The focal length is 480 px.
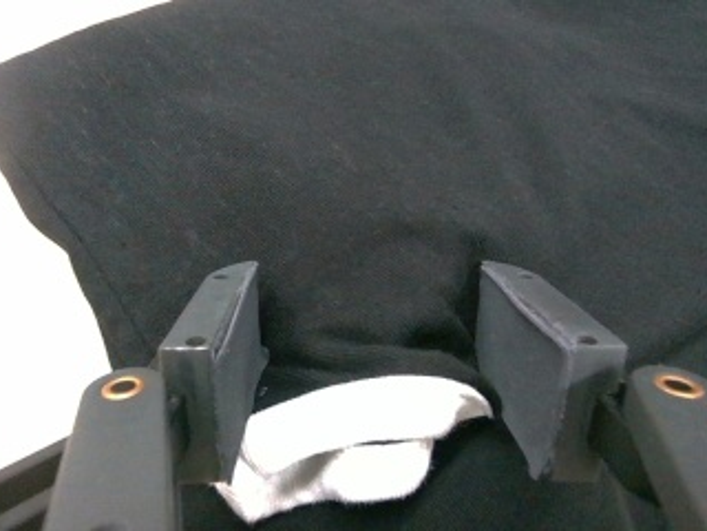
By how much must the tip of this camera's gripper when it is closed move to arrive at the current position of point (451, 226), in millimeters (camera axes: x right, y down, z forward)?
(25, -19, 31)

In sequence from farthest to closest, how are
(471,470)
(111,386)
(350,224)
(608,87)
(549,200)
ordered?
(608,87) → (549,200) → (350,224) → (471,470) → (111,386)

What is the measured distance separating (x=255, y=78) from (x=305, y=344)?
0.116m

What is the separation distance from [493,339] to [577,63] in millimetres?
162

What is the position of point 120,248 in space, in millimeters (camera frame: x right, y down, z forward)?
(-64, -4, 128)

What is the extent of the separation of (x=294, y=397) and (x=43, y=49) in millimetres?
175

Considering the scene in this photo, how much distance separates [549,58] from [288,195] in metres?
0.135

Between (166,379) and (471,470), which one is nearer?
(166,379)

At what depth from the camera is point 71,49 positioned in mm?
179

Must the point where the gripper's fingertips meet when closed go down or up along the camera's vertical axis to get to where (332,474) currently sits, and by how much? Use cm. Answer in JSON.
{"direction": "down", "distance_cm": 3.2}

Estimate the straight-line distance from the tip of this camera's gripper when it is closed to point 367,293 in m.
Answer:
0.011

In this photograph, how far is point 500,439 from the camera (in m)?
0.101

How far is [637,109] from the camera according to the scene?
0.196 metres

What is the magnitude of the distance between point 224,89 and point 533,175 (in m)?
0.116

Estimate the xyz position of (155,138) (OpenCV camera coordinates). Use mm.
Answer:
(-68, -44, 161)

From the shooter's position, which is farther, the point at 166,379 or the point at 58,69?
the point at 58,69

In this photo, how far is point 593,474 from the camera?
76 mm

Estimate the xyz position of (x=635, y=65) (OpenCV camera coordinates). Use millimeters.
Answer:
(123, -87, 214)

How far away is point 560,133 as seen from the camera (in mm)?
181

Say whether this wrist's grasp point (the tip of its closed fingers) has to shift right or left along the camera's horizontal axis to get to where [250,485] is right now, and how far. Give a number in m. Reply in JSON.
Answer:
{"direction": "left", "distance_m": 0.023}

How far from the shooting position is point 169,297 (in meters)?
0.120

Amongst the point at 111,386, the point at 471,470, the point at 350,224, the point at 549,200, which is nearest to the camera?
the point at 111,386

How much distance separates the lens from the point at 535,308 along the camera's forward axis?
0.283 feet

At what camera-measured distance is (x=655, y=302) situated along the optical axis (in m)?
0.139

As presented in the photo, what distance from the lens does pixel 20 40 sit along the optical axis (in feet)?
0.591

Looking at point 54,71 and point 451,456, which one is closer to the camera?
point 451,456

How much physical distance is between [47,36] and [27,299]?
117 mm
